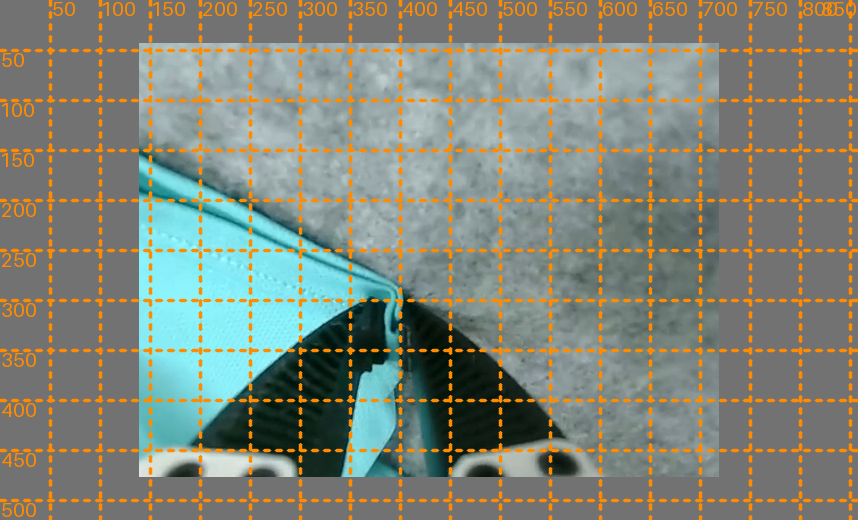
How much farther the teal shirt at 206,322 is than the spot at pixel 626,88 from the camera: 1.6 in.
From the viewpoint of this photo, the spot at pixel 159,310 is 4.9 in away.
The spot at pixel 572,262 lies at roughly 4.2 in from the camera.
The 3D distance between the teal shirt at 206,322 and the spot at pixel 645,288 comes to 4.4 in.
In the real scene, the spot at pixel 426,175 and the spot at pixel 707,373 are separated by 3.5 in, point to point.
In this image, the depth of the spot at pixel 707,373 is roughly 4.7 in.
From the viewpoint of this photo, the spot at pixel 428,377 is 3.9 in away.
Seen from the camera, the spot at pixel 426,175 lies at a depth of 3.9 in.
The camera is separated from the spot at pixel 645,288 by 4.3 in.
